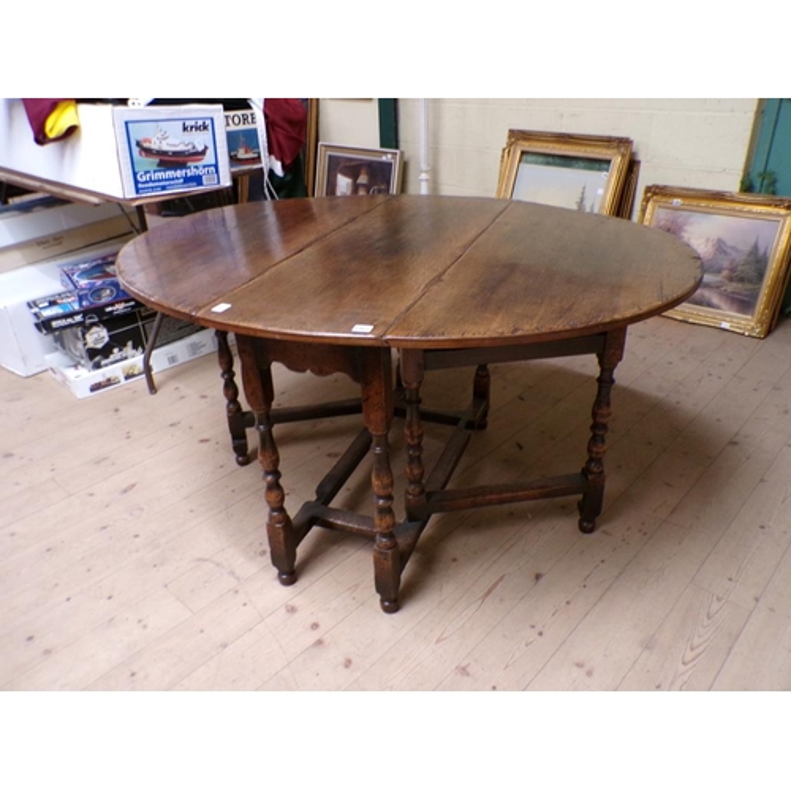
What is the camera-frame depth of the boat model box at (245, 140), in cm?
283.8
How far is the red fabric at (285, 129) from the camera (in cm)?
340.8
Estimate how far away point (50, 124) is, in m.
2.365
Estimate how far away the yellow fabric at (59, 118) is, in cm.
234.0
